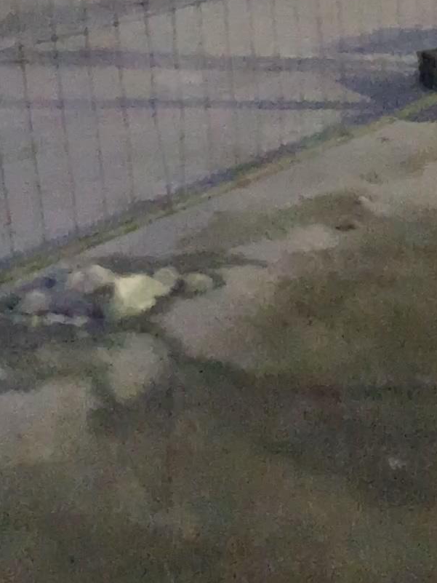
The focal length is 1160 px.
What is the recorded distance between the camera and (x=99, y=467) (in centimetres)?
257

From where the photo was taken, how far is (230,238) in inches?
143

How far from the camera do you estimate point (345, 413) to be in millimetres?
2722

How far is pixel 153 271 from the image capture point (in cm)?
343

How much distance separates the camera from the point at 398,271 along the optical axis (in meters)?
3.36

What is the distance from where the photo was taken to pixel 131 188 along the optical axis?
3.98m

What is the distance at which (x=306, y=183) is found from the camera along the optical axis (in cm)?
397
